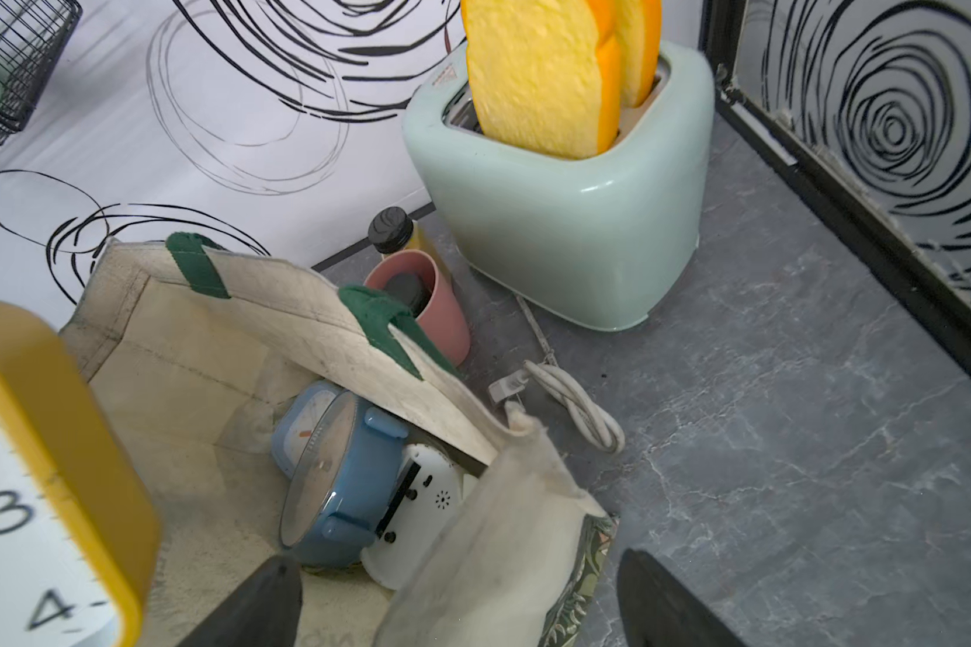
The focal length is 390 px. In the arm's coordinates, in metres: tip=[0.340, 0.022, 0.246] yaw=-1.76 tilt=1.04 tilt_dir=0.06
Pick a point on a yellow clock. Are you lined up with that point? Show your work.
Yellow clock: at (31, 512)
Where the gripper would land if it went straight down: (588, 587)
Gap right in the picture ≈ -0.085 m
Gap up in the picture ≈ 0.010 m
Picture right, in the arm's axes = (cos(yaw), sin(yaw)) = (cos(-1.76), sin(-1.76)) = (-0.188, -0.982)
Picture up, in the arm's axes = (-sin(yaw), cos(yaw)) = (0.982, -0.188)
Move = gap right × picture right + gap up × picture up = -0.085 × (-0.188, -0.982) + 0.010 × (0.982, -0.188) = (0.026, 0.082) m
New position = tip + move = (0.340, 0.022) + (0.026, 0.082) = (0.366, 0.104) m
Length of the move = √(0.026² + 0.082²) = 0.086 m
Lined up (within 0.02 m)? 0.086 ≥ 0.02, so no
